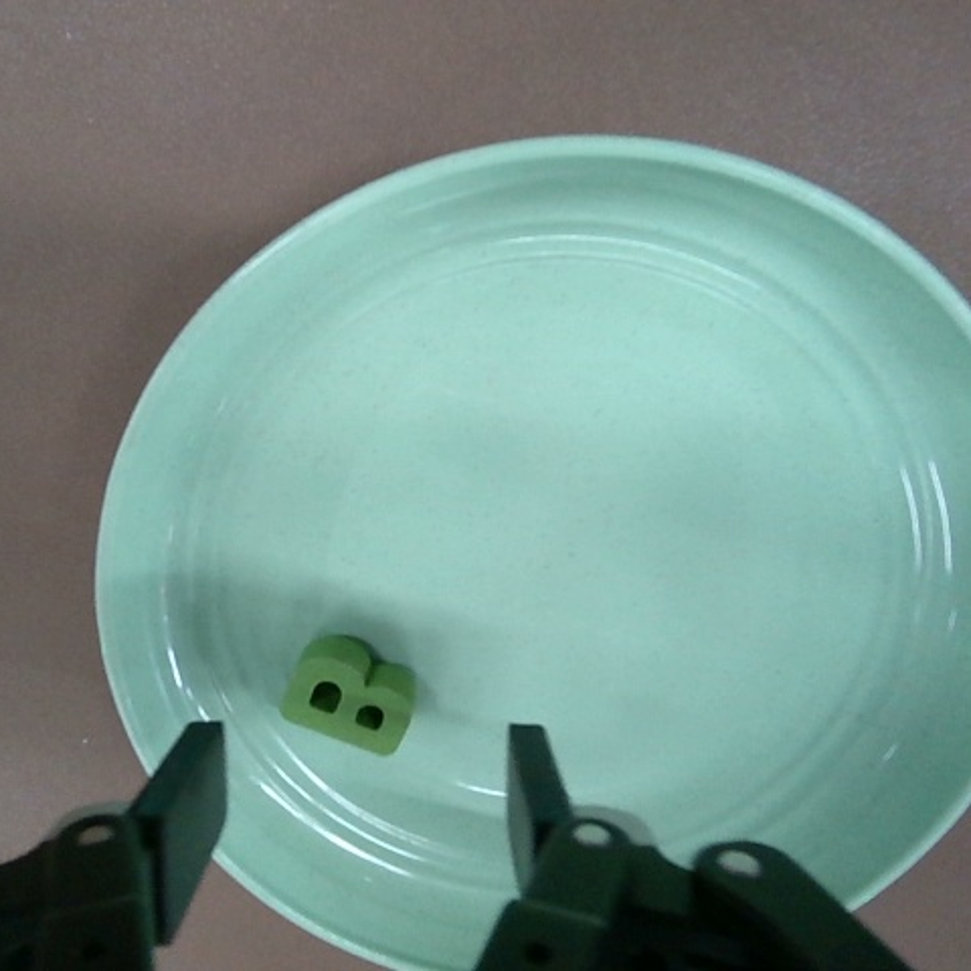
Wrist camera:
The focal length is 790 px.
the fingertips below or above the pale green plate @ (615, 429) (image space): Below.
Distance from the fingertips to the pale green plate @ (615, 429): 0.094 meters.
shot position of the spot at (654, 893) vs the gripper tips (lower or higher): Lower.
